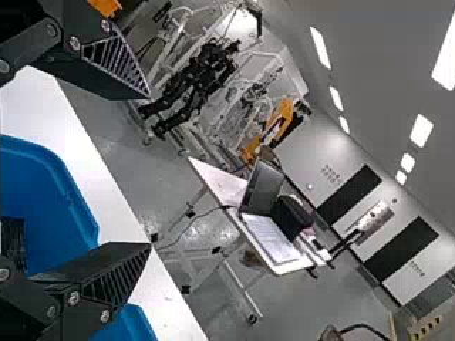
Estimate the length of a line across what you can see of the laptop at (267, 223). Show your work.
True size ≈ 36.7 cm
Endpoints: (255, 167), (276, 263)
Size in pixels = √((276 - 255)² + (263 - 167)²) = 98 px
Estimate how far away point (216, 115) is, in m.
5.47
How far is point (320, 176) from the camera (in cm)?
819.5
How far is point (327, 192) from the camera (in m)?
8.16
